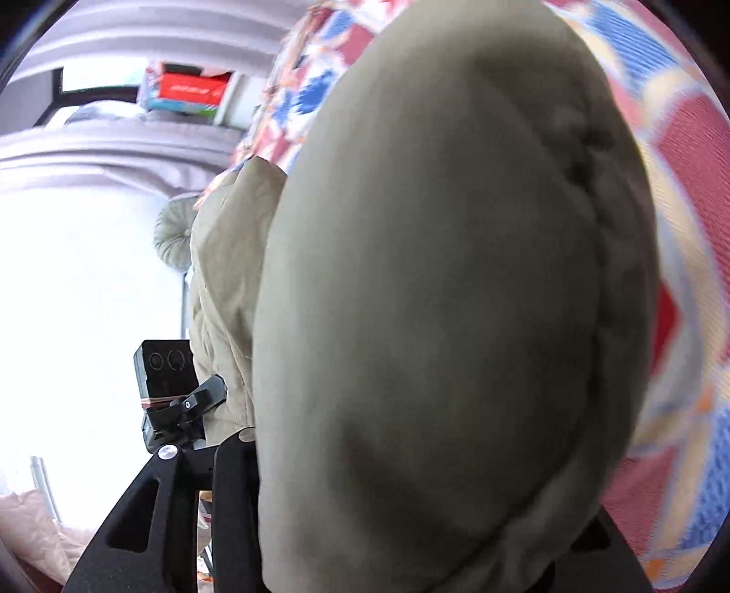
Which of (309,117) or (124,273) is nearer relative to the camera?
(309,117)

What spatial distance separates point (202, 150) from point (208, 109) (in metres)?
0.295

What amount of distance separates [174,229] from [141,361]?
1.105 meters

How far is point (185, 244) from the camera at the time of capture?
1059mm

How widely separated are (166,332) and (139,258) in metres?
0.374

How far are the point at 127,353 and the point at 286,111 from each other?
45.34 inches

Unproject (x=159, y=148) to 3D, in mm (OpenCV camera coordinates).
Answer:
(-866, -712, 840)

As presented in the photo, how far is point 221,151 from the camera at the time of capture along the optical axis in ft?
3.293

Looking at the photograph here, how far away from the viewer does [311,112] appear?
1.440 feet

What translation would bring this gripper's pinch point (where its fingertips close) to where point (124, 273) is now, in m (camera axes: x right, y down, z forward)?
(-1.068, -0.213, 0.815)

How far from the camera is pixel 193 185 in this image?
3.316ft

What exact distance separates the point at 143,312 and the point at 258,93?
1.072 metres

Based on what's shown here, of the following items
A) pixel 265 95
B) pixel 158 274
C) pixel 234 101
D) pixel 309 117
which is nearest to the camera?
pixel 309 117

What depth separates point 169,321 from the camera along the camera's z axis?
1.066 meters

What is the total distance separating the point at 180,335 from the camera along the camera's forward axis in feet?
3.559

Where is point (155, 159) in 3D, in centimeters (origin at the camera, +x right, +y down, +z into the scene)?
(-88.8, -66.7, 85.1)

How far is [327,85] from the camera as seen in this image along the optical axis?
16.20 inches

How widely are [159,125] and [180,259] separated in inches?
25.44

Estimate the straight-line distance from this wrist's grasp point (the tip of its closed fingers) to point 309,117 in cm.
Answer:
52.6

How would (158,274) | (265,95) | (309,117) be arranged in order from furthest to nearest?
(158,274) → (265,95) → (309,117)

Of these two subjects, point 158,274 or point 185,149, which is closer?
point 185,149

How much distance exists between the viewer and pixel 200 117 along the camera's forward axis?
1.008m

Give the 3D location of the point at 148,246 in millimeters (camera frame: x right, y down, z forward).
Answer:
(-987, -309, 1024)

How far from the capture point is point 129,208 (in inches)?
38.58
